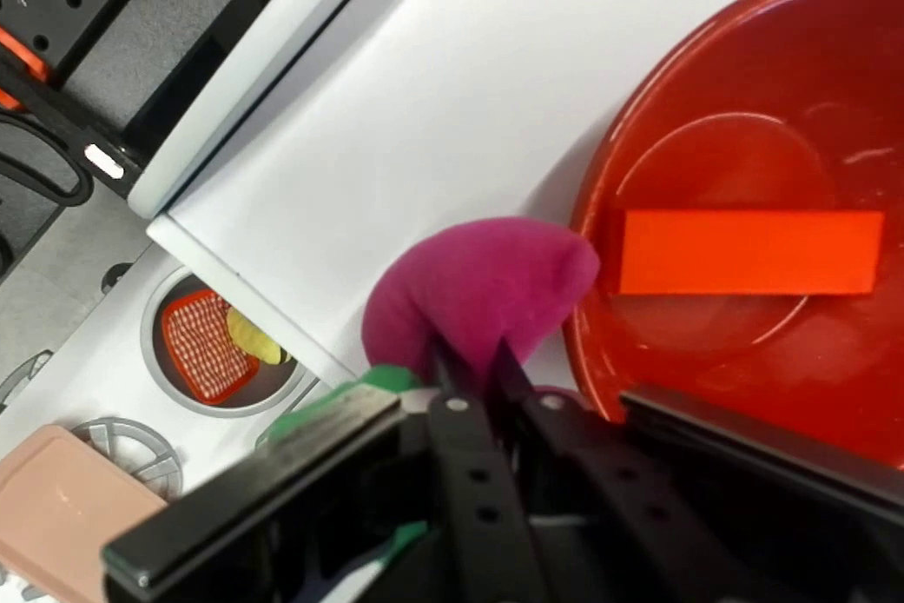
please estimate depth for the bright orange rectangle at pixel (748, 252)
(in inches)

It's about 7.6 in away.

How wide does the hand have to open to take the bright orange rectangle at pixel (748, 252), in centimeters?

Approximately 2.6 cm.

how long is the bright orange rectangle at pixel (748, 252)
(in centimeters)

Around 8.1 cm, longest side.

